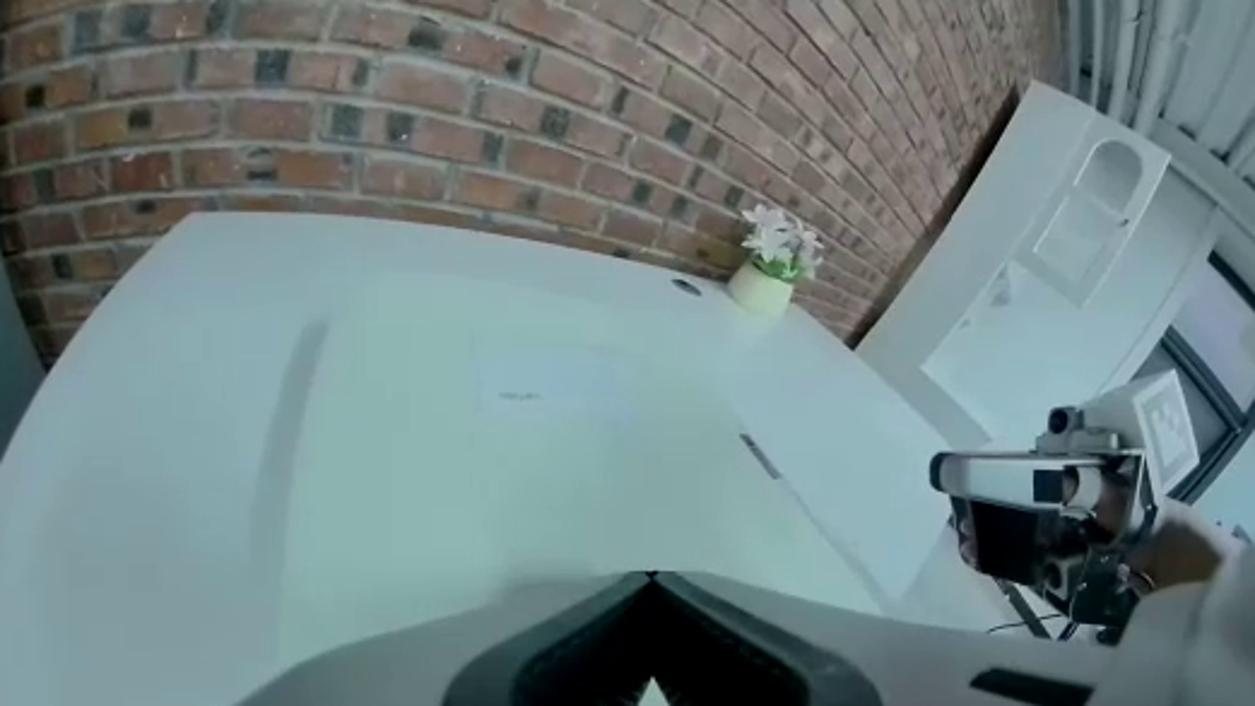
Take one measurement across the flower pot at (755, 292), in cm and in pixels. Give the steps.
Actual span ≈ 12.0 cm
Opposite edges: (734, 277), (786, 307)
Span in pixels = √((786 − 734)² + (307 − 277)²) = 60 px
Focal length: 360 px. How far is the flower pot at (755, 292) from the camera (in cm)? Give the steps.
Distance = focal length × actual span / span in pixels = 360 × 12.0 / 60 = 72.0 cm
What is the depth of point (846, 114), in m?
0.616
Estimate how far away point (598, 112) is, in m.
0.433
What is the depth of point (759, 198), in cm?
68.5
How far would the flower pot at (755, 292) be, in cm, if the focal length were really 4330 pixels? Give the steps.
Distance = focal length × actual span / span in pixels = 4330 × 12.0 / 60 = 866.0 cm
